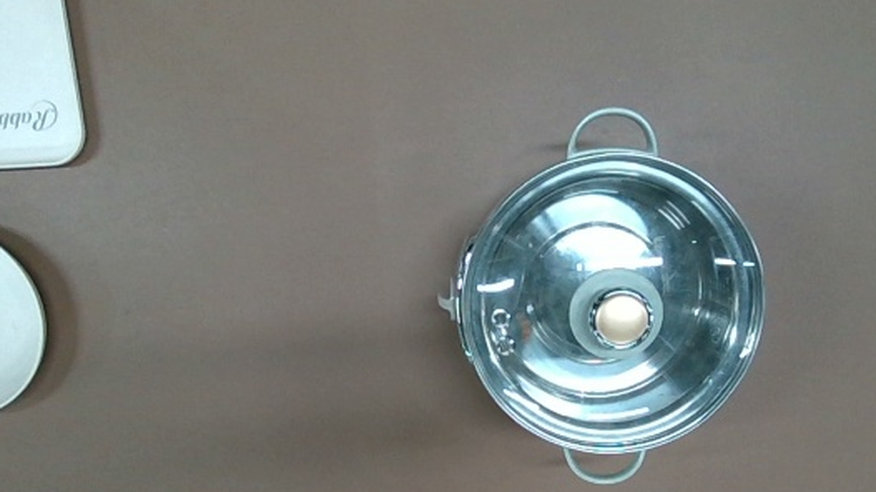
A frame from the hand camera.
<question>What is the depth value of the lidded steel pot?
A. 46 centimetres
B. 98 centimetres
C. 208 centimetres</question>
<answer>A</answer>
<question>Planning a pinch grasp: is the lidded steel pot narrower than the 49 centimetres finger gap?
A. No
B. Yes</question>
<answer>B</answer>
